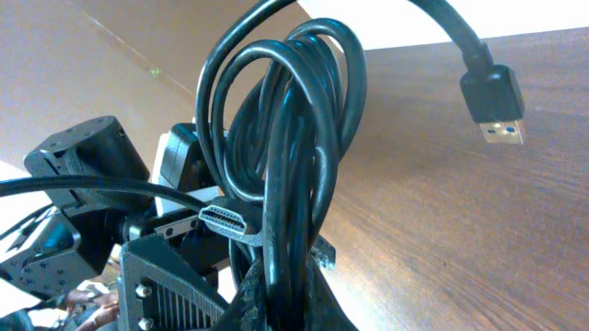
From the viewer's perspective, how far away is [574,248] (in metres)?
0.298

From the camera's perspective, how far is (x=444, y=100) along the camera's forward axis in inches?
21.40

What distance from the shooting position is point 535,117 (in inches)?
15.82

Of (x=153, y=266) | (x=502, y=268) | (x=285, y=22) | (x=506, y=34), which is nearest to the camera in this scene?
(x=153, y=266)

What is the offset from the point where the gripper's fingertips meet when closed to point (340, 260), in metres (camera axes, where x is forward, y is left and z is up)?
(0.418, -0.083, -0.131)

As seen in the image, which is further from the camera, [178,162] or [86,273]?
[86,273]

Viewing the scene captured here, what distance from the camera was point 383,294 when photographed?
420mm

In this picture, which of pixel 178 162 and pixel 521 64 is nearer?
pixel 178 162

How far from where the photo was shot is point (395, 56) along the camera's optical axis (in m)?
0.754

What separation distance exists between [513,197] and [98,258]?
454mm

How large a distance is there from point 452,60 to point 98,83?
0.847 m

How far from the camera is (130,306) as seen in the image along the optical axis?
163mm

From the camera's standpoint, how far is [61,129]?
2.521ft

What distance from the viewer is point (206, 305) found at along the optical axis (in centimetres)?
15.0

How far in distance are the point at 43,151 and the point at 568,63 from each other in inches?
23.96

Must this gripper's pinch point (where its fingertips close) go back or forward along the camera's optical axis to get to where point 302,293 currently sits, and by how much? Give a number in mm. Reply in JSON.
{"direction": "back", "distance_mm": 25}

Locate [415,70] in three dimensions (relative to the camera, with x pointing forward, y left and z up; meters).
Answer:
(0.659, -0.273, 0.208)

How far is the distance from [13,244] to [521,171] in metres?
0.544

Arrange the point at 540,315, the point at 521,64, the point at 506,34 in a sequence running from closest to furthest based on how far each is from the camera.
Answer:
the point at 540,315 < the point at 521,64 < the point at 506,34

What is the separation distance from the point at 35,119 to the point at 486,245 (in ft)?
3.236

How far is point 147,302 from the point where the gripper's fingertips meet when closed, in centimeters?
11.4

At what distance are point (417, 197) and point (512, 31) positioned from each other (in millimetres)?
334

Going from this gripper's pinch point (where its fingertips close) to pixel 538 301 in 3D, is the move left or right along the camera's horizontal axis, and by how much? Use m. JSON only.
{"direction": "right", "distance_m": 0.247}

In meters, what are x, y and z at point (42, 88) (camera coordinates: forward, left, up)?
(0.737, 0.621, 0.188)

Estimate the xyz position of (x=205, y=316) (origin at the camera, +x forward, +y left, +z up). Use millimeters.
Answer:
(155, 45, -80)

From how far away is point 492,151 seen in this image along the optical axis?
0.419 m

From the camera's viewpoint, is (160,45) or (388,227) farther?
(160,45)
